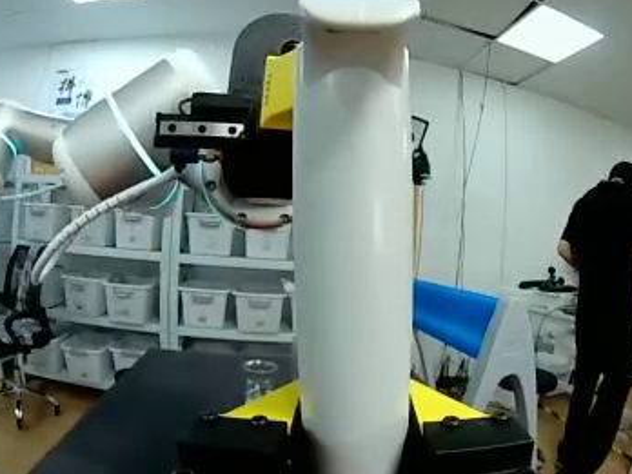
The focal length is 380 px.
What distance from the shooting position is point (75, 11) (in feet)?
6.869

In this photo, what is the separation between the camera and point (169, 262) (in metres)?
2.083

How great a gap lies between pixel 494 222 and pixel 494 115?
947 mm

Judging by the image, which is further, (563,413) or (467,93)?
(467,93)

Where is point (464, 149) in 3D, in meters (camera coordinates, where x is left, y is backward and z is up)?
(-1.180, -2.873, 0.713)

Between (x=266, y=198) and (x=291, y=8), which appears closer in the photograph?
(x=266, y=198)

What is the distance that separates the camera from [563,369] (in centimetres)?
235.4

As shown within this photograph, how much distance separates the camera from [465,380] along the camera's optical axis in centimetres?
266.7

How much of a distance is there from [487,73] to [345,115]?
11.304 feet

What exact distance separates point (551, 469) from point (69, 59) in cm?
438.3

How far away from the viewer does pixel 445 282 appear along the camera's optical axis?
9.194ft

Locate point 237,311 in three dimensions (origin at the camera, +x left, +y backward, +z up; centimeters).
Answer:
(44.7, -209.0, -41.2)

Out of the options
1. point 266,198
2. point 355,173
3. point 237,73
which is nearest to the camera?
point 355,173

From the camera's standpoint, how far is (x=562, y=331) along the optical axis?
2.704 m

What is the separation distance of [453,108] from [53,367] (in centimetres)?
353.3

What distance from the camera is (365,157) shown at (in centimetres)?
7.1

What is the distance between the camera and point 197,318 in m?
2.101
